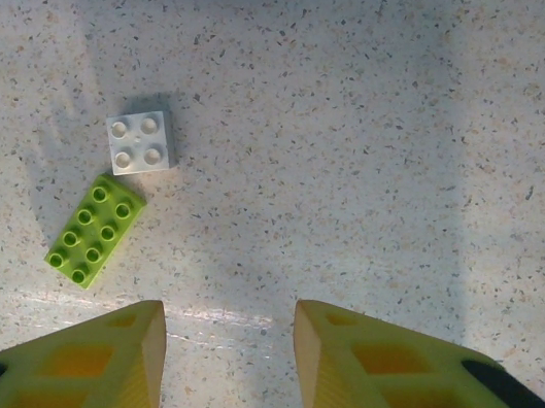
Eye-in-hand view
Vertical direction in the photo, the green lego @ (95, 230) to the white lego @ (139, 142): up.
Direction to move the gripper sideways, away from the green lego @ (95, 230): right.
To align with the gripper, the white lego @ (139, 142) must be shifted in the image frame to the right.
